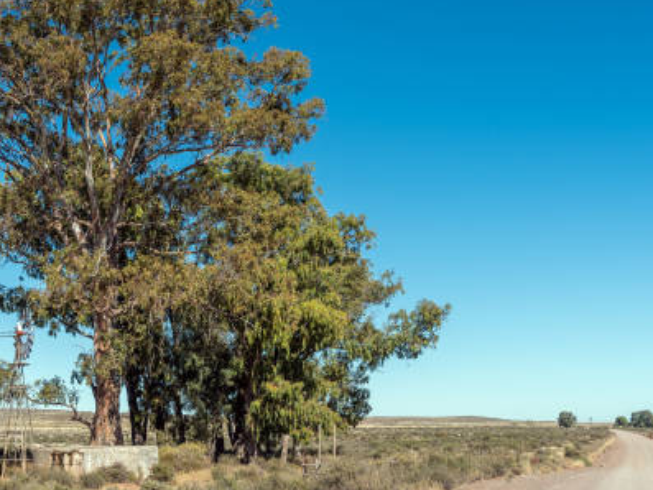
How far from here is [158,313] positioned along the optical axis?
23.3 m

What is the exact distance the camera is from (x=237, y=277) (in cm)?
2428

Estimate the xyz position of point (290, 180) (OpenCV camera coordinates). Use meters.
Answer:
(-1.51, -2.70, 30.80)

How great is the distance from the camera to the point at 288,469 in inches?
1006

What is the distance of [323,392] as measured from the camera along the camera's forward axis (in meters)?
26.8

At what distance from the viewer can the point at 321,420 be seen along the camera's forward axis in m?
25.6

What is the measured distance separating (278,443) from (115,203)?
15.2m

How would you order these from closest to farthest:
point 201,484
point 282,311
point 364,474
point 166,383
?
point 364,474 < point 201,484 < point 282,311 < point 166,383

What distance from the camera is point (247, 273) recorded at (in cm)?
2428

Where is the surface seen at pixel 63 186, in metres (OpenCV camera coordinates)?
(-9.14, -2.02, 25.36)

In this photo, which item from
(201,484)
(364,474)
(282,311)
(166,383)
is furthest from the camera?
(166,383)

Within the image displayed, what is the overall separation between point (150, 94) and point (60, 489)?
12628 mm

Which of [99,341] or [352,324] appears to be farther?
[352,324]

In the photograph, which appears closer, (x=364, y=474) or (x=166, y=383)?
(x=364, y=474)

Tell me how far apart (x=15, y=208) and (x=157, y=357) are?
27.1ft

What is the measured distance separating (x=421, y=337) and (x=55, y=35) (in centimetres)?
1752

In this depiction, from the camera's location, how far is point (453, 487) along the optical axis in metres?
21.4

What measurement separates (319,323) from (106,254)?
7423mm

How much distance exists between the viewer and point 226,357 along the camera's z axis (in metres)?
29.1

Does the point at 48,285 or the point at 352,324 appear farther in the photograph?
the point at 352,324

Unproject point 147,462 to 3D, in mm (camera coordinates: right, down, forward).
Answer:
(-5653, 6868, 23210)

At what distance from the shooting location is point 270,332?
2497 cm

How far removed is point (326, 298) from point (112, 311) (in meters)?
7.35
